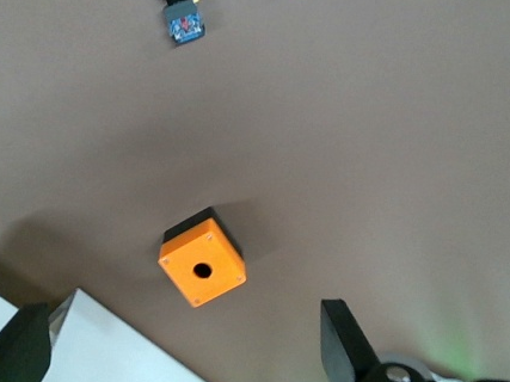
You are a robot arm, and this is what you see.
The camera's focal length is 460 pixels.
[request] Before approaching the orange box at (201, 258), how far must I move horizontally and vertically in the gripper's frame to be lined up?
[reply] 0.002 meters left; 0.113 meters down
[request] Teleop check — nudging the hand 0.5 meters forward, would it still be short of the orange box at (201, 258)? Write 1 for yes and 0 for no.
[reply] 0
